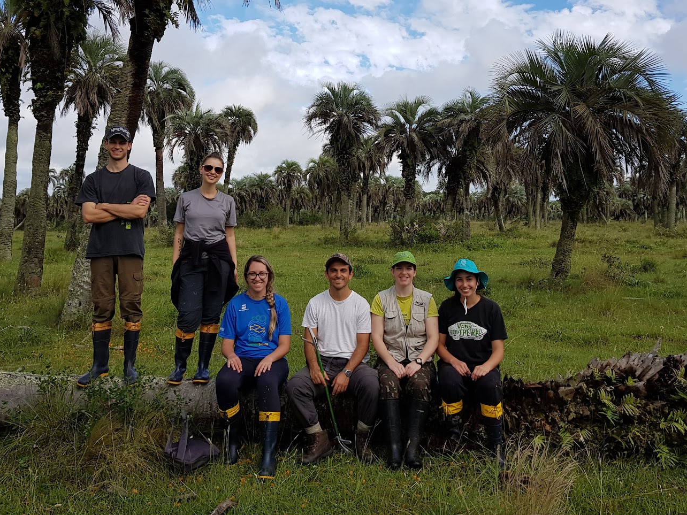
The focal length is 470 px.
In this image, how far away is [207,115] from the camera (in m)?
27.6

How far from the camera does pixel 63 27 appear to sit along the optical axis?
806 centimetres

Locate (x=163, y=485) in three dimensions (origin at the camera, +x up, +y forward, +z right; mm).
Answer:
(-1472, 3050, -1160)

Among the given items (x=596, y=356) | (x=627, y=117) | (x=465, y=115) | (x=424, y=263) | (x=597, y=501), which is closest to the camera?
(x=597, y=501)

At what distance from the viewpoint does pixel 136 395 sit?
11.5 ft

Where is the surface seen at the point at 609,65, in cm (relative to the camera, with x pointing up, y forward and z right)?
(382, 935, 529)

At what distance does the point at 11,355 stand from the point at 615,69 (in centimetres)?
1116

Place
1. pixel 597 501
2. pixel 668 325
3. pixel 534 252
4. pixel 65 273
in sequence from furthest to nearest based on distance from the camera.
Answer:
pixel 534 252
pixel 65 273
pixel 668 325
pixel 597 501

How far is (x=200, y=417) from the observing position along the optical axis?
12.1ft

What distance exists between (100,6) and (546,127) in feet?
30.9

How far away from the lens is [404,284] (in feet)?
12.5

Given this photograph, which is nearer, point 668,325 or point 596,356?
point 596,356

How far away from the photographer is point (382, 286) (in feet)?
34.7

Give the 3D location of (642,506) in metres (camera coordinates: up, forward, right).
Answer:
(-1.48, 2.78, 1.77)

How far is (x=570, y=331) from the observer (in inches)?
274

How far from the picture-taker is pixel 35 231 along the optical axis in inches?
336

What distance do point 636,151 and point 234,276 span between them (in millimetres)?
9358

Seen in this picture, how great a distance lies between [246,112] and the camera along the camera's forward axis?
104 ft

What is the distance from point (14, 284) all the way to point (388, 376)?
8565 mm

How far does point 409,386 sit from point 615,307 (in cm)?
641

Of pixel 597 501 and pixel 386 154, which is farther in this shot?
pixel 386 154

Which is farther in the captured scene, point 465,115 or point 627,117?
point 465,115

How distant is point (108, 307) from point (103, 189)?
98 centimetres
